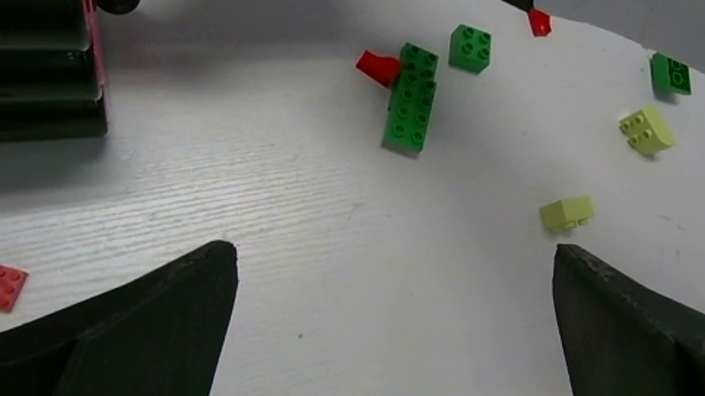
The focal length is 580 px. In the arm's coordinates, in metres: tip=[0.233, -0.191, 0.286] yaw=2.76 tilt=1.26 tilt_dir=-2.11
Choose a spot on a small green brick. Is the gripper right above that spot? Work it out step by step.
Small green brick: pixel (469, 47)
Going straight down, the gripper lands at: (232, 337)
Error right in the picture ≈ 0.169 m
Error up in the picture ≈ 0.251 m
Picture right, in the arm's axes = (cos(yaw), sin(yaw)) = (cos(2.76), sin(2.76)) = (-0.928, 0.372)
Picture up, in the arm's axes = (-sin(yaw), cos(yaw)) = (-0.372, -0.928)
Move = error right × picture right + error up × picture up = 0.169 × (-0.928, 0.372) + 0.251 × (-0.372, -0.928) = (-0.250, -0.170) m
Goal = tip + move = (0.233, -0.191) + (-0.250, -0.170) = (-0.017, -0.361) m
Distance to move = √((-0.250)² + (-0.170)²) = 0.302 m
Lined up (within 0.02 m)? 0.302 ≥ 0.02, so no
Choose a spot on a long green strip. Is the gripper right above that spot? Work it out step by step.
Long green strip: pixel (412, 97)
Going straight down, the gripper lands at: (232, 337)
Error right in the picture ≈ 0.116 m
Error up in the picture ≈ 0.192 m
Picture right, in the arm's axes = (cos(yaw), sin(yaw)) = (cos(2.76), sin(2.76)) = (-0.928, 0.372)
Picture up, in the arm's axes = (-sin(yaw), cos(yaw)) = (-0.372, -0.928)
Move = error right × picture right + error up × picture up = 0.116 × (-0.928, 0.372) + 0.192 × (-0.372, -0.928) = (-0.179, -0.135) m
Goal = tip + move = (0.233, -0.191) + (-0.179, -0.135) = (0.054, -0.326) m
Distance to move = √((-0.179)² + (-0.135)²) = 0.224 m
Lined up (within 0.02 m)? 0.224 ≥ 0.02, so no
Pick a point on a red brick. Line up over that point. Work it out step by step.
Red brick: pixel (378, 66)
Going straight down, the gripper lands at: (232, 337)
Error right in the picture ≈ 0.089 m
Error up in the picture ≈ 0.218 m
Picture right, in the arm's axes = (cos(yaw), sin(yaw)) = (cos(2.76), sin(2.76)) = (-0.928, 0.372)
Picture up, in the arm's axes = (-sin(yaw), cos(yaw)) = (-0.372, -0.928)
Move = error right × picture right + error up × picture up = 0.089 × (-0.928, 0.372) + 0.218 × (-0.372, -0.928) = (-0.164, -0.169) m
Goal = tip + move = (0.233, -0.191) + (-0.164, -0.169) = (0.069, -0.360) m
Distance to move = √((-0.164)² + (-0.169)²) = 0.235 m
Lined up to begin with (within 0.02 m)? 0.235 ≥ 0.02, so no
